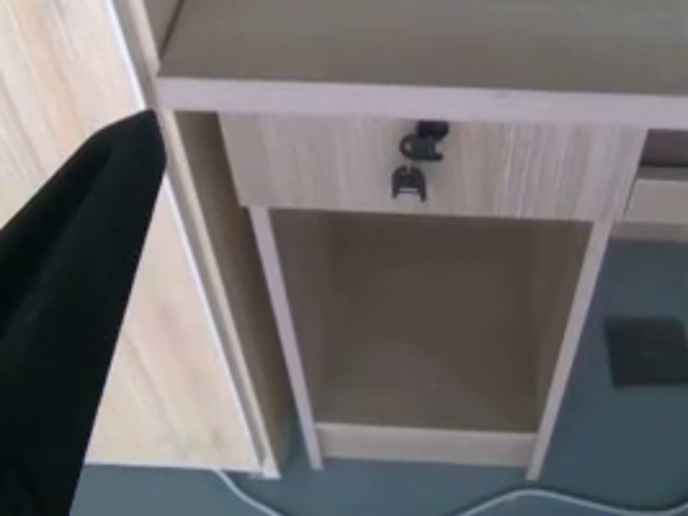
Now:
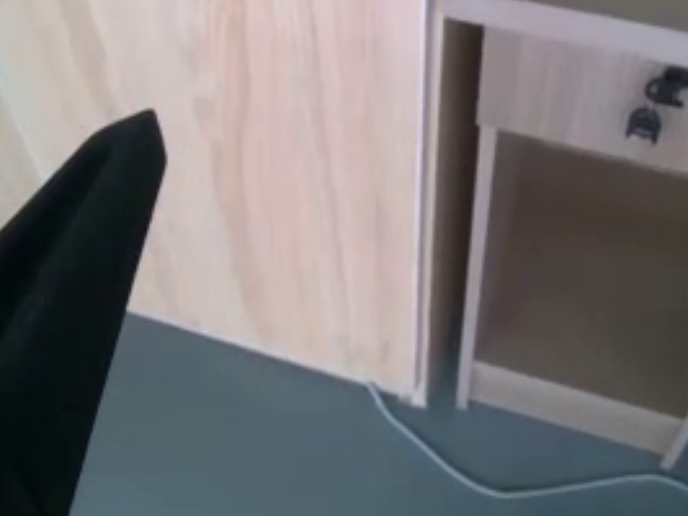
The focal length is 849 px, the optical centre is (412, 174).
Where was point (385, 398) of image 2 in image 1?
[234, 477]
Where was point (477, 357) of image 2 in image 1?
[319, 419]
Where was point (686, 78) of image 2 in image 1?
[440, 130]
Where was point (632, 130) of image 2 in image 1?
[398, 189]
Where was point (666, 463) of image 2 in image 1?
[531, 474]
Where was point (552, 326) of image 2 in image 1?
[391, 365]
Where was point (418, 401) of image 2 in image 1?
[270, 473]
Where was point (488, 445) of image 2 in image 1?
[350, 501]
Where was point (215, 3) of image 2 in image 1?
out of view
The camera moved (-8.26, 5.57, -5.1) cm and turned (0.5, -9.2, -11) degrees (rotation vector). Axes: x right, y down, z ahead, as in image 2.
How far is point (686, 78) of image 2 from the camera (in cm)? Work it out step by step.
In image 1: (440, 130)
Lens distortion: small
Without the rotation = (440, 130) rotated by (-0.5, 9.2, 11) degrees = (585, 156)
Shift in x = 585 − 686 = -101 px
Pixels from centre = 585 − 412 = 173 px
Depth = (focal length × move right − pixels from centre × move ahead) ÷ shift = (849 × (-8.26) − 173 × (-5.1)) ÷ (-101) = (-7012.74 − (-882.3)) ÷ (-101) = -6130.44 ÷ (-101) = 60.7 cm
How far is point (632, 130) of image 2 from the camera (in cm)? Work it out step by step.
In image 1: (398, 189)
Lens distortion: small
Without the rotation = (398, 189) rotated by (-0.5, 9.2, 11) degrees = (531, 207)
Shift in x = 531 − 632 = -101 px
Pixels from centre = 531 − 412 = 119 px
Depth = (focal length × move right − pixels from centre × move ahead) ÷ shift = (849 × (-8.26) − 119 × (-5.1)) ÷ (-101) = (-7012.74 − (-606.9)) ÷ (-101) = -6405.84 ÷ (-101) = 63.4 cm
